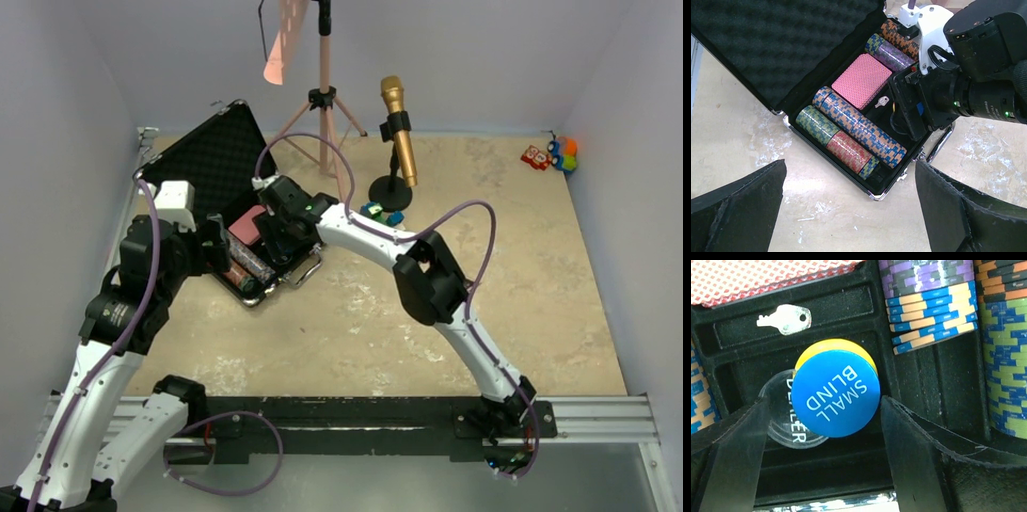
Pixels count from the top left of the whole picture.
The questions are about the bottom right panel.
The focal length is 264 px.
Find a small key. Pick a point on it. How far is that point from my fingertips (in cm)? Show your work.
Where the fingertips would meet: pixel (823, 416), depth ≈ 14.8 cm
Small key: pixel (786, 320), depth ≈ 15.2 cm
Ahead = object depth - fingertip depth = 15.2 - 14.8 = 0.4 cm
Right of the fingertips ≈ -2.1 cm
Down from the fingertips ≈ -5.5 cm
Straight-line distance = √(ahead² + right² + down²) = √(0.4² + (-2.1)² + (-5.5)²) = 5.9 cm
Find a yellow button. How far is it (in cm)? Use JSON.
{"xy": [831, 346], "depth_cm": 14.6}
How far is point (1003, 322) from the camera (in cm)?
11.5
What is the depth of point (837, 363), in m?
0.142
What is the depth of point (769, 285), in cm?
13.2
